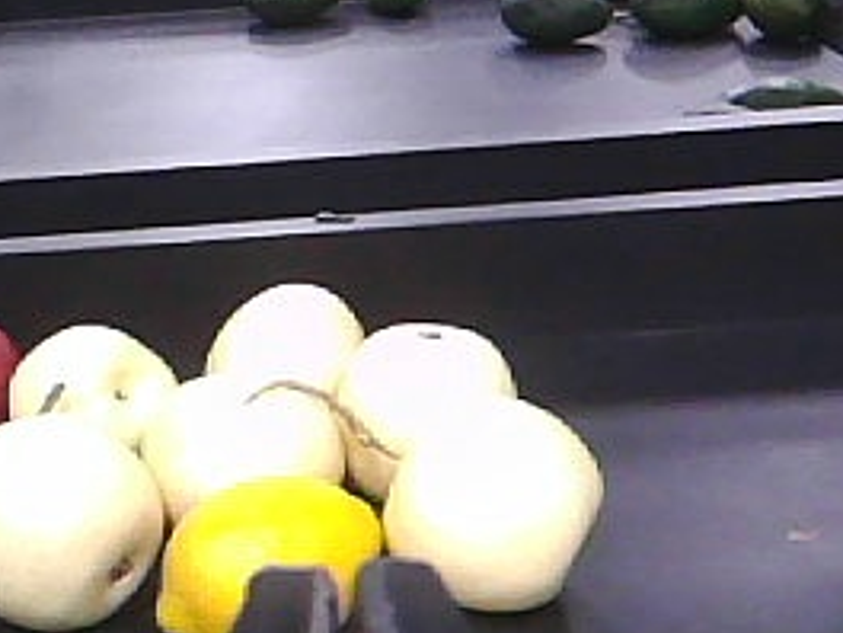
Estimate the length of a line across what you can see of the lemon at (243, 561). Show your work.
Physical span ~ 8.5 cm
Edges: (160, 591), (375, 516)
Apparent span = sqrt((375 - 160)**2 + (591 - 516)**2) = 228 px
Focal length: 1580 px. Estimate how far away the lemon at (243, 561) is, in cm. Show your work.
Distance = focal length * physical span / apparent span = 1580 * 8.5 / 228 = 58.9 cm
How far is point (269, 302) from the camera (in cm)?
73.0
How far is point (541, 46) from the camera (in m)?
1.381
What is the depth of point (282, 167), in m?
0.916
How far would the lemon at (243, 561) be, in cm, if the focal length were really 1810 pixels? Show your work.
Distance = focal length * physical span / apparent span = 1810 * 8.5 / 228 = 67.5 cm
